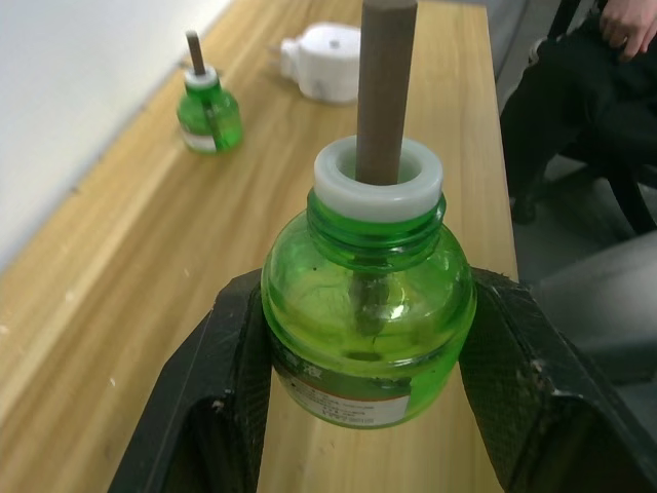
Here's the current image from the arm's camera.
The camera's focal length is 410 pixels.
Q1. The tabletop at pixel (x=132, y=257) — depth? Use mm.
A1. 235

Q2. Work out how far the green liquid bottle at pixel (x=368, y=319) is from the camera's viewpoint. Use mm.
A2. 67

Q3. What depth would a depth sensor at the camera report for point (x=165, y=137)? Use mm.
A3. 306

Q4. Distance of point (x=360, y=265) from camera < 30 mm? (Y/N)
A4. N

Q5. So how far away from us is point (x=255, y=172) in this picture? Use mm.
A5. 282

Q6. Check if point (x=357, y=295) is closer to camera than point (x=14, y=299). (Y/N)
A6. Y

